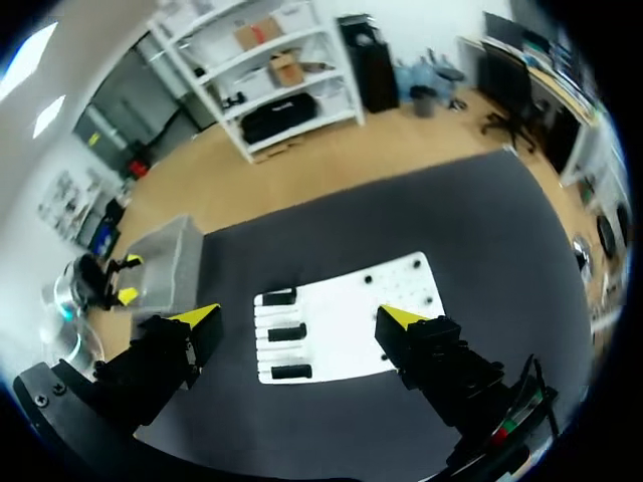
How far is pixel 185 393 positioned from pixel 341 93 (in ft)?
6.659

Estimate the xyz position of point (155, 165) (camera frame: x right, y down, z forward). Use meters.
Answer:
(-3.271, -1.491, 3.532)

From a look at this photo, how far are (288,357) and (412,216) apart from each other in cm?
31.6

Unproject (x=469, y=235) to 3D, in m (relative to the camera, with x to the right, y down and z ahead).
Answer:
(0.277, 0.002, 0.287)

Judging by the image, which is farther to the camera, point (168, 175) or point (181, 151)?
point (181, 151)

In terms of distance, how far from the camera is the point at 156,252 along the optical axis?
0.540m

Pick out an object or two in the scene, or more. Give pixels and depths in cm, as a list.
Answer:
- box (169,263): 51.8 cm
- board (347,319): 29.4 cm

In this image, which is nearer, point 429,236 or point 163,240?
point 429,236

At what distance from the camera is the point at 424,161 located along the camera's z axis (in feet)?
4.293

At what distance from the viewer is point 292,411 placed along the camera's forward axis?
245 millimetres

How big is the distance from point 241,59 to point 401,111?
150.7 cm

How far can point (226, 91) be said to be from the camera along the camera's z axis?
5.427 ft

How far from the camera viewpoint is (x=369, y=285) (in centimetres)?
30.9

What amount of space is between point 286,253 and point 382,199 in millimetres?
209

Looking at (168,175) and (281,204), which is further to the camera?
(168,175)

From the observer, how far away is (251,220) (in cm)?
48.1

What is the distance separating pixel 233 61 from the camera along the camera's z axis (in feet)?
3.607

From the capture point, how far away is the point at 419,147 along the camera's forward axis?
1386mm
